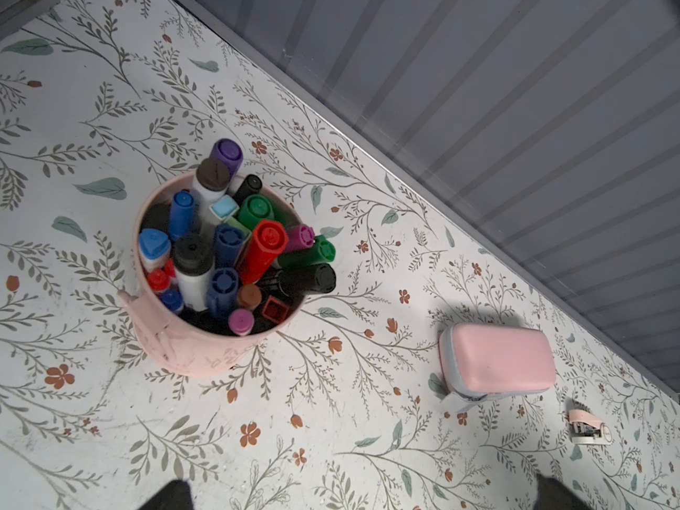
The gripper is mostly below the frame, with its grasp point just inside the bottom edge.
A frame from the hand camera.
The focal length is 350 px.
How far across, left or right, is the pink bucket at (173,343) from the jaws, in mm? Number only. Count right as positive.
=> -101
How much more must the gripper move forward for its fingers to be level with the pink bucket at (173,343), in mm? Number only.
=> 98
